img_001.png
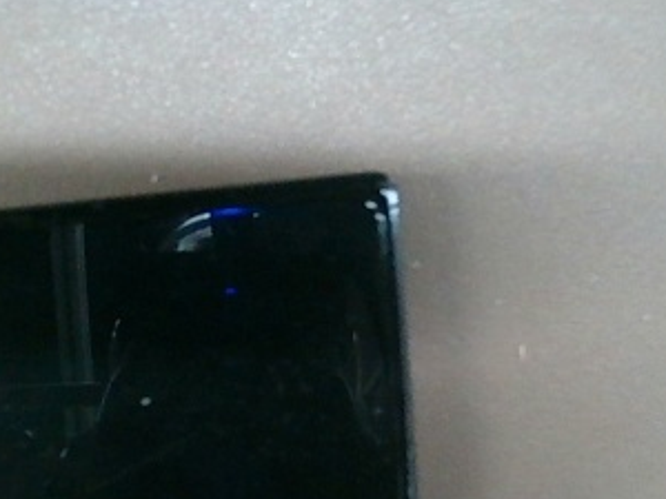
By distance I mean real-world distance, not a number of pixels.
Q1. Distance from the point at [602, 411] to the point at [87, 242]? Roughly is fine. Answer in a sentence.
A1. The estimated distance from the point at [602, 411] to the point at [87, 242] is 3 inches.

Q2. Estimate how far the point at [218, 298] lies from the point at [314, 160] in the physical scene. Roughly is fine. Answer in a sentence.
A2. The distance separating the point at [314, 160] and the point at [218, 298] is roughly 1 inch.

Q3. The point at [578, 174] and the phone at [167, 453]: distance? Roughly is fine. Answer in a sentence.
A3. The estimated distance from the phone at [167, 453] to the point at [578, 174] is 3 inches.

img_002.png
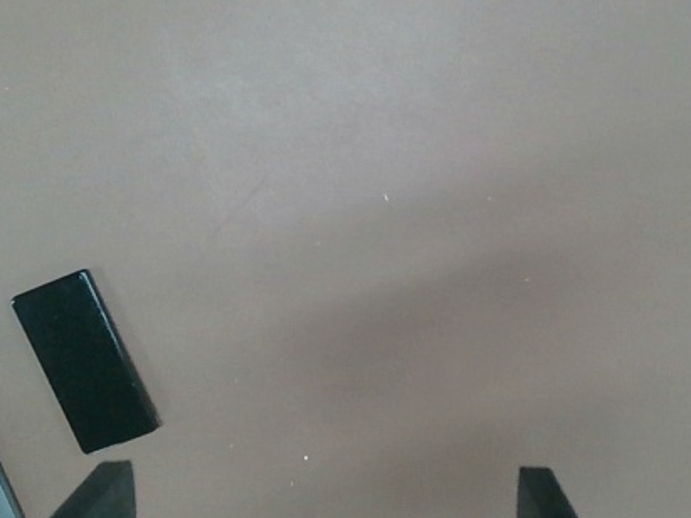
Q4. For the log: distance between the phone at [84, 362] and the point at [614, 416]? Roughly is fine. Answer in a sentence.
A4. Measured point to point, the phone at [84, 362] and the point at [614, 416] are 19 inches apart.

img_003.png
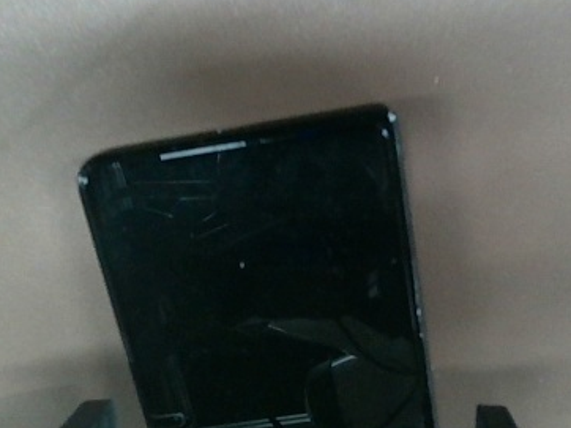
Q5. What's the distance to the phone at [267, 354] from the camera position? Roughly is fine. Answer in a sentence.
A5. Seen from the camera, the phone at [267, 354] lies at a depth of 5 inches.

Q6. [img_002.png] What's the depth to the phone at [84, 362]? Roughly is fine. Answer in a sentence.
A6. Measured from the camera, the phone at [84, 362] is 23 inches away.

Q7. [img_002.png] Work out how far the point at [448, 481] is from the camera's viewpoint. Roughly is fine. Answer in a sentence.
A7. Seen from the camera, the point at [448, 481] lies at a depth of 24 inches.

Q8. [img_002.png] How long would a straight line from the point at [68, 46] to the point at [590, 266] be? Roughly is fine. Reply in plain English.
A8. Straight-line distance, the point at [68, 46] to the point at [590, 266]: 19 inches.

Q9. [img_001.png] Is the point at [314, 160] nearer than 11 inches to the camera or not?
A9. Yes

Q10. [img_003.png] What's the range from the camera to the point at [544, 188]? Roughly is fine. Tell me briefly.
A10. The point at [544, 188] sits 6 inches from the camera.

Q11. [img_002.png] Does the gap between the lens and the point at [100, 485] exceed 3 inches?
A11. Yes

